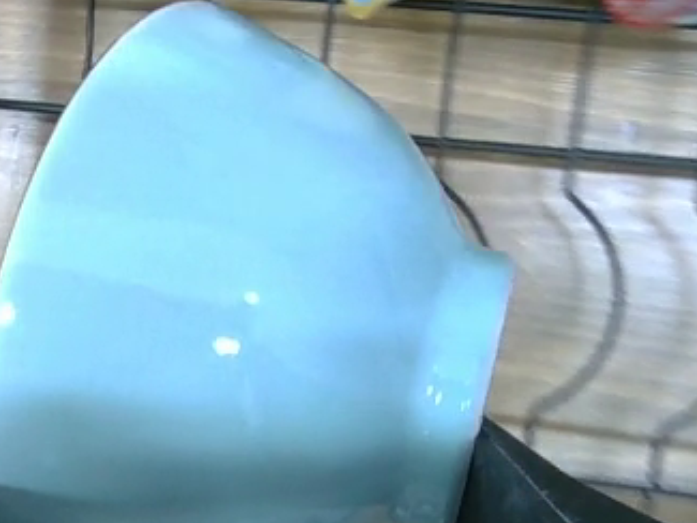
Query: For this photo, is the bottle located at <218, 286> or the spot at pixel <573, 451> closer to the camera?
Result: I can't spot any bottle.
